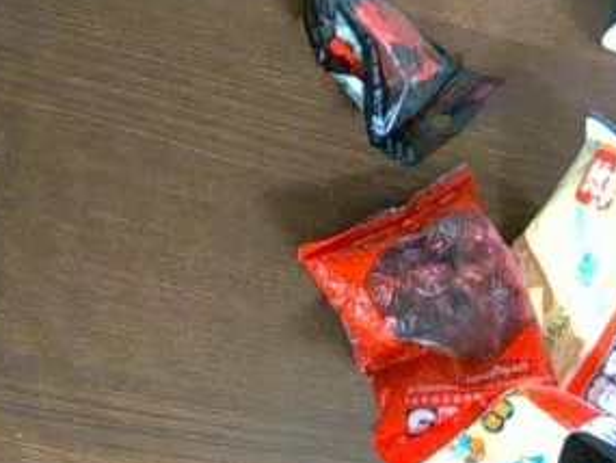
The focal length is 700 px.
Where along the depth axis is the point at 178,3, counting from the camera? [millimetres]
Approximately 390 mm
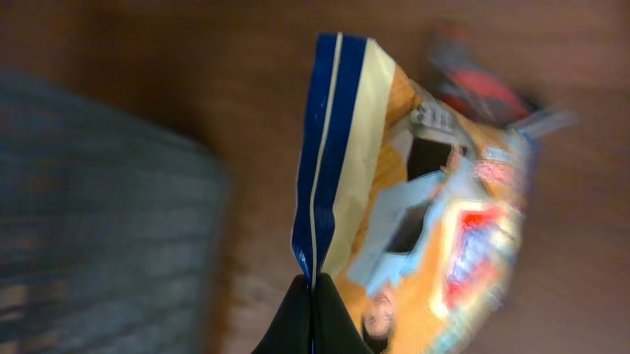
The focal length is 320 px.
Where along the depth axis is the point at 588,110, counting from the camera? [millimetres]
Approximately 244 mm
